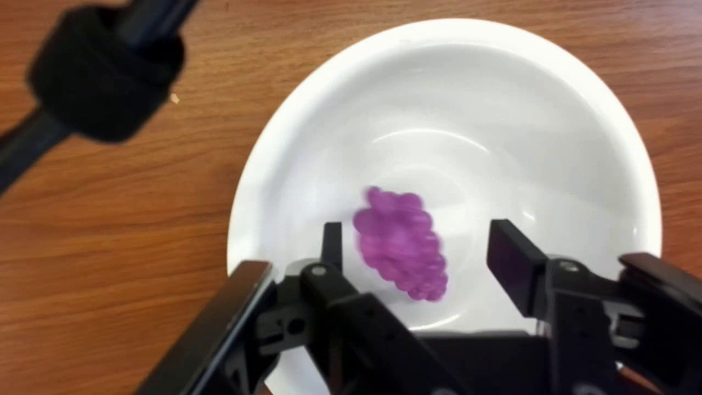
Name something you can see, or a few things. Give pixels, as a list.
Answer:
- thick-sleeved dark cable (107, 74)

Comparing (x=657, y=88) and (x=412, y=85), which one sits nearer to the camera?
(x=412, y=85)

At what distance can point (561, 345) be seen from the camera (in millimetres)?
85

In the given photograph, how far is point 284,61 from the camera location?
22.7cm

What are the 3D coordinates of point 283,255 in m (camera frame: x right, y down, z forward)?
(-0.035, 0.029, 0.202)

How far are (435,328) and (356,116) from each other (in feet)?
0.457

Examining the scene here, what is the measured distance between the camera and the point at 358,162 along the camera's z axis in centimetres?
23.2

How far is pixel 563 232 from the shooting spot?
0.731ft

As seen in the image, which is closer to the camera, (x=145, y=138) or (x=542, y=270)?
(x=542, y=270)

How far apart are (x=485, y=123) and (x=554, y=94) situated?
0.039 m

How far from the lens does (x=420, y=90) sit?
0.202 metres

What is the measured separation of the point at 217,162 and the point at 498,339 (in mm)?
179

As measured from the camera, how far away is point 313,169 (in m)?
0.216

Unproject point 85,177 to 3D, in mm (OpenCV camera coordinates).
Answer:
(-142, -12, 215)

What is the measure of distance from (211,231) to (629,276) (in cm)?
19.5

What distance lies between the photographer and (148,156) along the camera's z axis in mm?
219

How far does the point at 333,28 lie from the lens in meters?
0.230

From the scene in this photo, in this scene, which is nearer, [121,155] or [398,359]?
[398,359]
